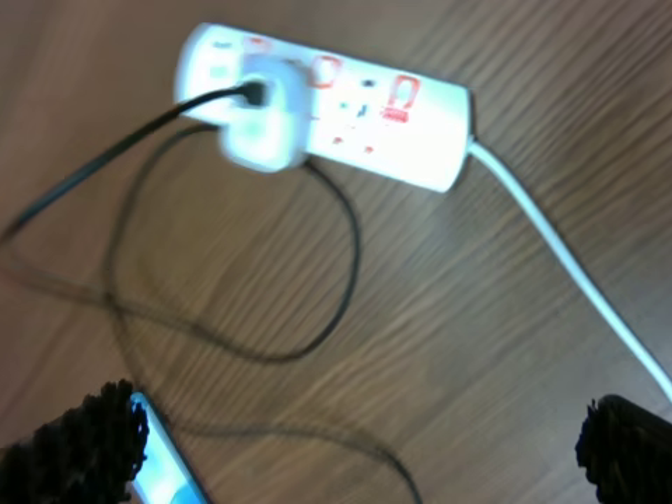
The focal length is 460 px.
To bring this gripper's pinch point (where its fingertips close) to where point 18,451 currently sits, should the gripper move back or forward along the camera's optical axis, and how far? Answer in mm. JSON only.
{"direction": "back", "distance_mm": 24}

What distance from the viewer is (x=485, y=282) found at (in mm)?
310

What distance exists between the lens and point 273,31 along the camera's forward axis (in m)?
0.32

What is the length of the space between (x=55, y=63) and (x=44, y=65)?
0.01 m

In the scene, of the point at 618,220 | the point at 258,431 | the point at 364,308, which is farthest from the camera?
the point at 258,431

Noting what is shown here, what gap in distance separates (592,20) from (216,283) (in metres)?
0.33

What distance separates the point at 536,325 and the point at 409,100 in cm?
17.5

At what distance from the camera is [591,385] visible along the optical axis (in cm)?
30.0

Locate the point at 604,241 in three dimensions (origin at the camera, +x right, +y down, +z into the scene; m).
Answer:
(0.172, -0.007, 0.277)

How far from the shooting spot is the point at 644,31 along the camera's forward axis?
0.24 meters

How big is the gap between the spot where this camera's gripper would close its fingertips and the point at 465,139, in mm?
214

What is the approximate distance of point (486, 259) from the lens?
306 millimetres

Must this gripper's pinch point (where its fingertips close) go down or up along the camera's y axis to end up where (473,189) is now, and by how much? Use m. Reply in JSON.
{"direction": "up", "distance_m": 0.076}

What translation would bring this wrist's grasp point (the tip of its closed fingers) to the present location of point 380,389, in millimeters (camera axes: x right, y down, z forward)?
(28, 75, 266)

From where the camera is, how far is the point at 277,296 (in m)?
0.37

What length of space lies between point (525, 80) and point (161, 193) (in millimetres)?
293

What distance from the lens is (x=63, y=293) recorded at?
0.46 metres

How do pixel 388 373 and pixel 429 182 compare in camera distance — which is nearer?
pixel 429 182

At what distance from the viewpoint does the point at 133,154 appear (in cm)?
38.9

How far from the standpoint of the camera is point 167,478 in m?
0.46

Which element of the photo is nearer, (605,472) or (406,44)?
(605,472)

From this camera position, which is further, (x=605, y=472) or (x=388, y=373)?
(x=388, y=373)

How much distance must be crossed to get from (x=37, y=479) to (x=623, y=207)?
0.30 metres

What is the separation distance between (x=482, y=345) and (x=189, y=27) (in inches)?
12.52

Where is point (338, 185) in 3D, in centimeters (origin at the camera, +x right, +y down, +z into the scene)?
(0.2, -4.8, 33.1)

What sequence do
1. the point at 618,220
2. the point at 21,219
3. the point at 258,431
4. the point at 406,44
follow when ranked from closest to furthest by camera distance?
the point at 618,220 < the point at 406,44 < the point at 258,431 < the point at 21,219

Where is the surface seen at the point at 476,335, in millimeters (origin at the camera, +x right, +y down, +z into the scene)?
(102, 60, 321)
